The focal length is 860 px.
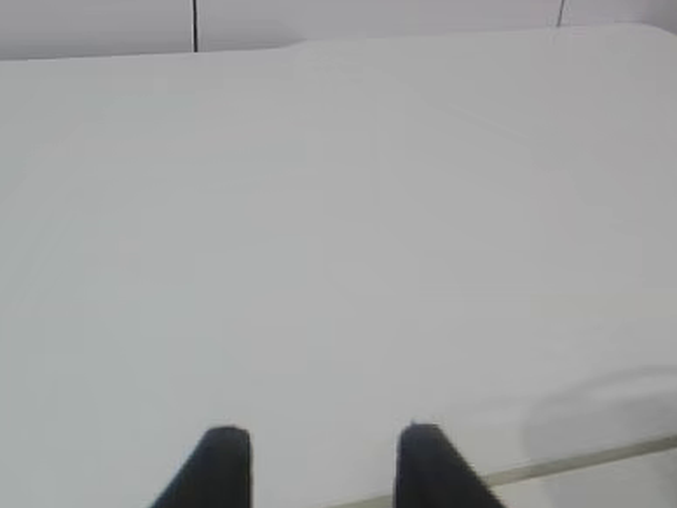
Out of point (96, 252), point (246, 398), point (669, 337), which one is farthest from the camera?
point (96, 252)

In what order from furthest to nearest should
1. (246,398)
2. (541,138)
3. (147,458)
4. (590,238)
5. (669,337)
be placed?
(541,138)
(590,238)
(669,337)
(246,398)
(147,458)

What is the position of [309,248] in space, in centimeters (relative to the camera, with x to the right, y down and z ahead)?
(-1.7, -0.3, 49.9)

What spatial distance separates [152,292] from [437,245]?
0.170 metres

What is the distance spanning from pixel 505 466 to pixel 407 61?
53.6 cm

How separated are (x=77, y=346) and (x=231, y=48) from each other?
19.76 inches

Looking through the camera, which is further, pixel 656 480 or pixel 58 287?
pixel 58 287

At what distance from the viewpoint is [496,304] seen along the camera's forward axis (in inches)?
18.08

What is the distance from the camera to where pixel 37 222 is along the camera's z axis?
50.8cm

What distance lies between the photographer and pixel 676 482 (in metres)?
0.353

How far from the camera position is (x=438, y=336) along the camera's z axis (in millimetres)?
431

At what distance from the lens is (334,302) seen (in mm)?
452

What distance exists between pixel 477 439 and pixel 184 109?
1.355 ft

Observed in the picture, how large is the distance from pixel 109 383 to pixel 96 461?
0.049 metres

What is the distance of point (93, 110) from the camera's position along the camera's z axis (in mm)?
670

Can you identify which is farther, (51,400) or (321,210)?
(321,210)

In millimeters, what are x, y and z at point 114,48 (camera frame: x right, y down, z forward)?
(-212, -194, 808)

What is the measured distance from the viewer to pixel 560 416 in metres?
0.384

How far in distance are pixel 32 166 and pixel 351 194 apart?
0.713ft

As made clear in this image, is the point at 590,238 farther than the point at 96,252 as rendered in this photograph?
Yes

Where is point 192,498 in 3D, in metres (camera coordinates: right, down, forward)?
(-0.016, 0.027, 0.095)

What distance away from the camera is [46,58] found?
79.4 cm

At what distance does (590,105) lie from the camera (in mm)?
733
